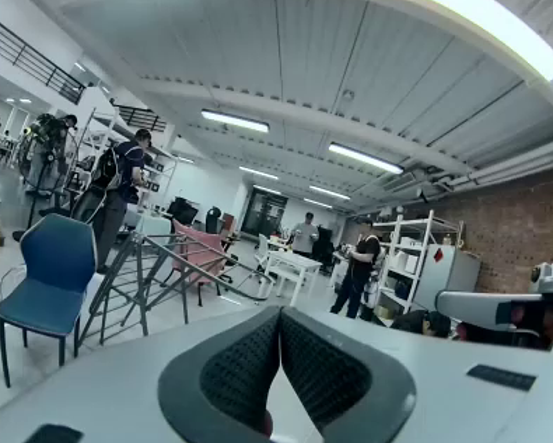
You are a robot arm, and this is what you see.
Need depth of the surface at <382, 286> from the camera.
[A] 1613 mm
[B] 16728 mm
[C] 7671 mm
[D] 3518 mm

[D]

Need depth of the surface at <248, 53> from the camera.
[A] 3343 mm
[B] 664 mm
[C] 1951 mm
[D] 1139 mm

[C]

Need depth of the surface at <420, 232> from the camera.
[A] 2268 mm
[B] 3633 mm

[B]

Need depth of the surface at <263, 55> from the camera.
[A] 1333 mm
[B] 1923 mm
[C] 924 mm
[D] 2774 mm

[B]

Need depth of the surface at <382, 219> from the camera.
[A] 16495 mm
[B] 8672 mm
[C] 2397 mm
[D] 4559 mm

[D]

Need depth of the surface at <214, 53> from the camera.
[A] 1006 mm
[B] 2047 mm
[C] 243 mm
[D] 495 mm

[B]

